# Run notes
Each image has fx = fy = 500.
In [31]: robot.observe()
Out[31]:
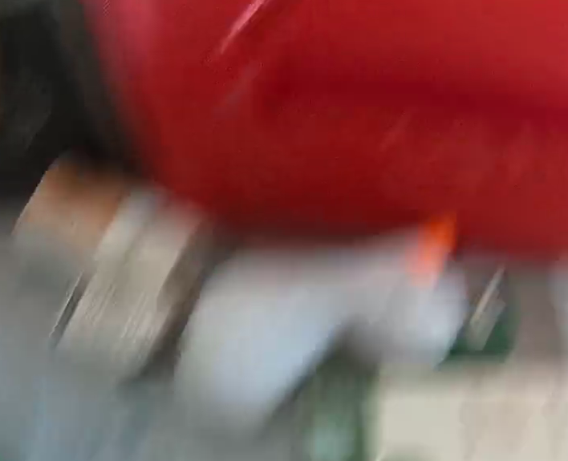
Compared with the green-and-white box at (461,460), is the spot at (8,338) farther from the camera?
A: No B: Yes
B
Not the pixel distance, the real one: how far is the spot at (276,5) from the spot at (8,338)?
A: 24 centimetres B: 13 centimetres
A
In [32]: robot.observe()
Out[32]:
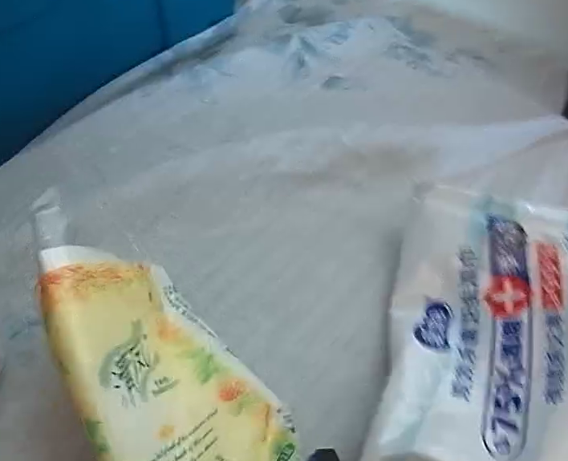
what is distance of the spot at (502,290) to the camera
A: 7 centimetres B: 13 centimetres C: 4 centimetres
B
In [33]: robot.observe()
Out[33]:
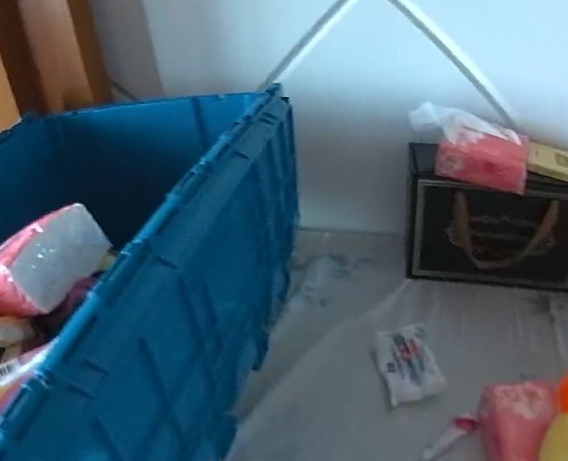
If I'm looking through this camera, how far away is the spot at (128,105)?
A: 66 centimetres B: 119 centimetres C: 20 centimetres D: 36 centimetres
A
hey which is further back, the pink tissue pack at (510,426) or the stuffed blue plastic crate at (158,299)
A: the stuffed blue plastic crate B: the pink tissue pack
B
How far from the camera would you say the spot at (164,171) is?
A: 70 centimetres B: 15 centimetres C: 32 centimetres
A
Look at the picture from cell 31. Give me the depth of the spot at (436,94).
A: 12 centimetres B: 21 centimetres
B
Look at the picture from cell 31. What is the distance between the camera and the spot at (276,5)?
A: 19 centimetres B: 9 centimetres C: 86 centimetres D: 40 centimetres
A
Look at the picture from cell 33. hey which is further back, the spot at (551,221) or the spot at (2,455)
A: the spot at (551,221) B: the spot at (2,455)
A
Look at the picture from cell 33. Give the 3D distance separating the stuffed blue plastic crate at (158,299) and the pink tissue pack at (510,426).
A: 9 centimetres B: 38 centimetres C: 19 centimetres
B
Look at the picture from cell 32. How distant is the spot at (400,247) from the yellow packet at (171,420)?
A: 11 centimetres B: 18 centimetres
A
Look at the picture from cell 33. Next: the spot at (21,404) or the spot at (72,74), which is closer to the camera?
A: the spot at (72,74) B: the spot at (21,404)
B
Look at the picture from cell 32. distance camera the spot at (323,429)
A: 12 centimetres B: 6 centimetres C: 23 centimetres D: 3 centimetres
A
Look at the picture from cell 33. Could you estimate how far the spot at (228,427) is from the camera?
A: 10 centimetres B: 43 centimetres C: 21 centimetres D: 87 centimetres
B
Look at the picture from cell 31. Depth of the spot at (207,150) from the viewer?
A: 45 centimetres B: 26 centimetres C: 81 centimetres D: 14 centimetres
B
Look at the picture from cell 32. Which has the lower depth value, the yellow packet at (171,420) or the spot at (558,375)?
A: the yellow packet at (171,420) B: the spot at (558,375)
A
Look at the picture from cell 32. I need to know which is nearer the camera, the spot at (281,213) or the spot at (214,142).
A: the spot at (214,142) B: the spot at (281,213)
B
